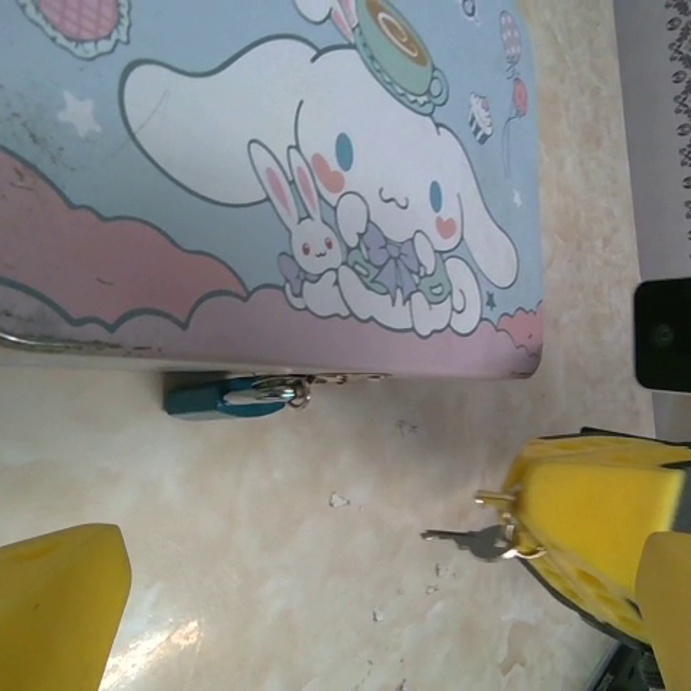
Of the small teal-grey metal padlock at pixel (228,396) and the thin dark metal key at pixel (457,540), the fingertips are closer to the small teal-grey metal padlock.
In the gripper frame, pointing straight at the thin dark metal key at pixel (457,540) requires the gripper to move down.
